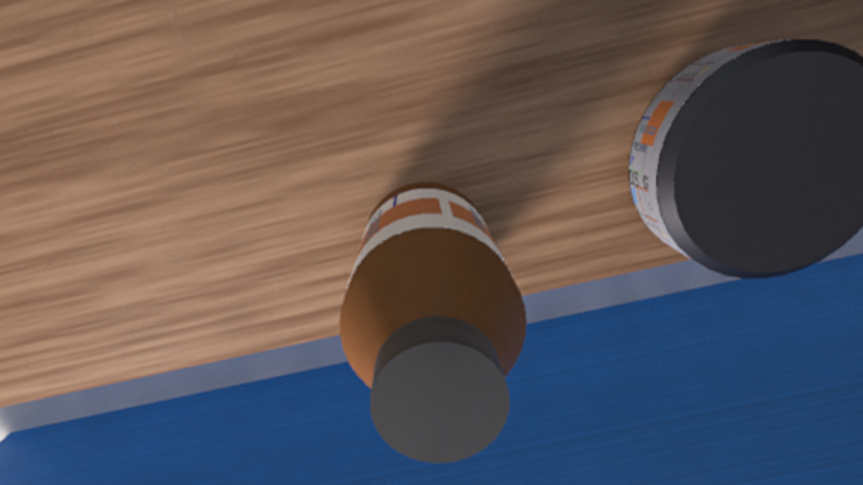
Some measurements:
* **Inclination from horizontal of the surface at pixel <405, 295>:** 62°
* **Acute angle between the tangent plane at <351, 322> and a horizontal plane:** 62°
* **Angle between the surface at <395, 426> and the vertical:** 90°
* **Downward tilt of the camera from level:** 73°
